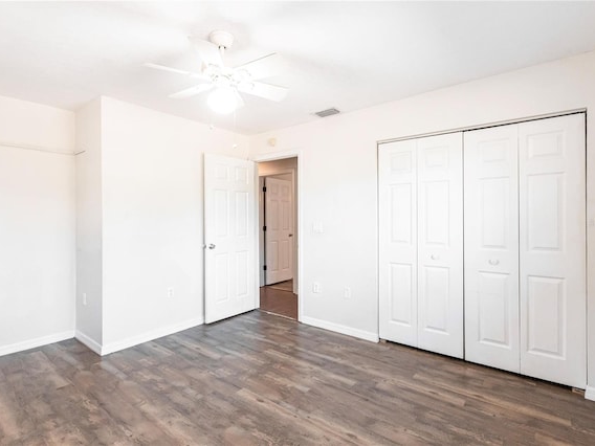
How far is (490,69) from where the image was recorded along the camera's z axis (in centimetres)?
256

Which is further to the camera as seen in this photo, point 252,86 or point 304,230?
point 304,230

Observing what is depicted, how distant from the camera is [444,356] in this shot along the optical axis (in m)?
3.00

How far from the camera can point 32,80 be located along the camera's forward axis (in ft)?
8.64

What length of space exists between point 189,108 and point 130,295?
201 cm

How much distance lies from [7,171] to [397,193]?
371cm

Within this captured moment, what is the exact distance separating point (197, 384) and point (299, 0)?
8.69 ft

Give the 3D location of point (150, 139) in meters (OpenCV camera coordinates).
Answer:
(-1.55, -0.87, 3.39)

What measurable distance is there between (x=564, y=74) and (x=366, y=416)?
9.09 feet

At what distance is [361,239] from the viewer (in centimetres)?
346

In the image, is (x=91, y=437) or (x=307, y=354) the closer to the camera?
(x=91, y=437)

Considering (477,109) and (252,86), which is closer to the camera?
(252,86)

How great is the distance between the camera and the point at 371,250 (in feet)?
11.1

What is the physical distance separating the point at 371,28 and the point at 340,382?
2.48 m

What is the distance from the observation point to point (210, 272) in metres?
3.89

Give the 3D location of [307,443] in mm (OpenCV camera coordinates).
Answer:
(55, 1252, 1853)

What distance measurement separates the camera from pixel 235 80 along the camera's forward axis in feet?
6.69

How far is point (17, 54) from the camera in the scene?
7.32 ft

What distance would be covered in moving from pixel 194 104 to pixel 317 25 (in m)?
1.76

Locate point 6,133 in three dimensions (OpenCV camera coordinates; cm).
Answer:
(-271, -83, 298)

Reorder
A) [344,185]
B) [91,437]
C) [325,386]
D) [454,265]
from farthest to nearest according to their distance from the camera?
[344,185] > [454,265] > [325,386] > [91,437]

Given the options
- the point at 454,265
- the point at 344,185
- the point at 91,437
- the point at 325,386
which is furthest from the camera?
the point at 344,185

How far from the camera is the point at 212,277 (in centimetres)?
391
